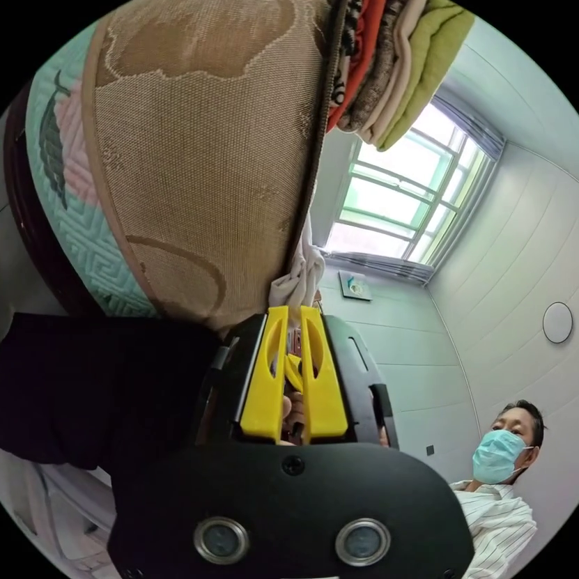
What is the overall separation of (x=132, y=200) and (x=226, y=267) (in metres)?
0.12

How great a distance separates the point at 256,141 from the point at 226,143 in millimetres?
24

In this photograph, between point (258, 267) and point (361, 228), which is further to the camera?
point (361, 228)

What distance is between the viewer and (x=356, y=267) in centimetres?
397.8

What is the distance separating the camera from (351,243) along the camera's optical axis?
12.593 feet

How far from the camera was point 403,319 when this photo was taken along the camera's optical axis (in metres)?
3.37

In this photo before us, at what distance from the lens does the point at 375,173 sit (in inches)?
111.31

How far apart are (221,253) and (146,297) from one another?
11.8cm

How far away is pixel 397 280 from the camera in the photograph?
13.552ft

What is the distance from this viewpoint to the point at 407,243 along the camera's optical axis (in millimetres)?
3691

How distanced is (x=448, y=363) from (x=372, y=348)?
1812 millimetres

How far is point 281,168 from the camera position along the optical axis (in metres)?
0.16

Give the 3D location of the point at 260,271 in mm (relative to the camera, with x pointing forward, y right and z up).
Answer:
(239, -35, 22)

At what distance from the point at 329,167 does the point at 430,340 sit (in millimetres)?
3523

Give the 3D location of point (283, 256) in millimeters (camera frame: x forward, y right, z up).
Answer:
(242, -7, 41)

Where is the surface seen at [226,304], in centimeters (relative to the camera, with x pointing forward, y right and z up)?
(25.6, -8.4, -1.9)

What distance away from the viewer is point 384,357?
9.067 feet

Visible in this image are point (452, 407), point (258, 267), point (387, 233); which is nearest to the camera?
point (258, 267)

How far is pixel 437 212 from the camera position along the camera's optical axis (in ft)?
10.32

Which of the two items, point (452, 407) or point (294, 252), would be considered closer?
point (294, 252)

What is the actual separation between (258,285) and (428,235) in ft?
15.06

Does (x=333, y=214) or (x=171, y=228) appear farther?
(x=333, y=214)

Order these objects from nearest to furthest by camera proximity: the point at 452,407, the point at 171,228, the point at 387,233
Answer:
the point at 171,228 → the point at 452,407 → the point at 387,233
